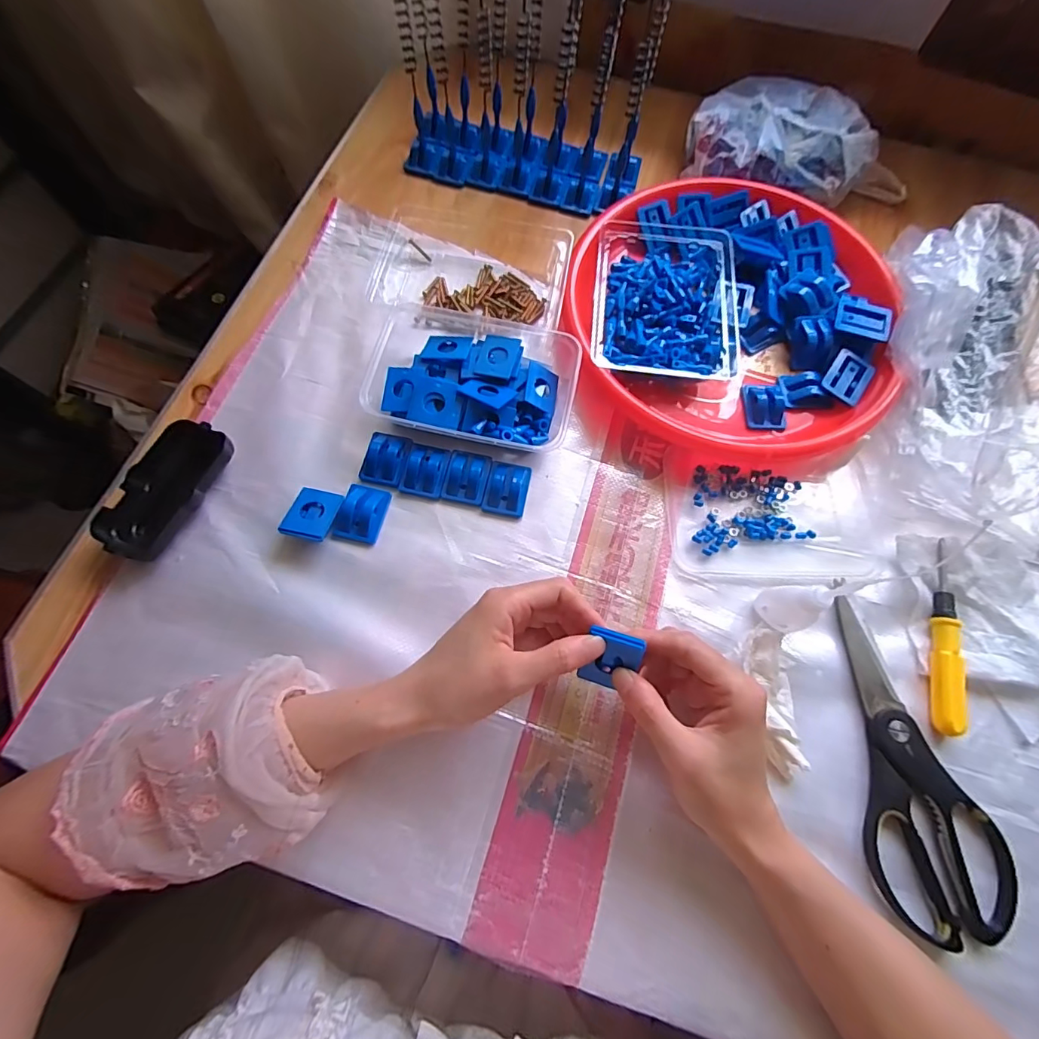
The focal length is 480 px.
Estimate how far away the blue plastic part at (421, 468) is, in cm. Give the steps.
Endpoints: (430, 447), (418, 496)
Actual size ≈ 4.1 cm
Apparent size = √((430 - 418)² + (496 - 447)²) = 50 px
Distance = focal length × actual size / apparent size = 480 × 4.1 / 50 = 39.4 cm
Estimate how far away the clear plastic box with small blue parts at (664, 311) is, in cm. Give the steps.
Endpoints: (664, 223), (664, 376)
Actual size ≈ 13.8 cm
Apparent size = 376 - 223 = 153 px
Distance = focal length × actual size / apparent size = 480 × 13.8 / 153 = 43.3 cm
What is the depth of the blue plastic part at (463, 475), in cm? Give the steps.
Endpoints: (472, 454), (460, 503)
Actual size ≈ 4.2 cm
Apparent size = √((472 - 460)² + (503 - 454)²) = 50 px
Distance = focal length × actual size / apparent size = 480 × 4.2 / 50 = 40.3 cm
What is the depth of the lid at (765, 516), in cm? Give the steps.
Endpoints: (672, 551), (887, 565)
Actual size ≈ 17.4 cm
Apparent size = √((887 - 672)² + (565 - 551)²) = 215 px
Distance = focal length × actual size / apparent size = 480 × 17.4 / 215 = 38.8 cm
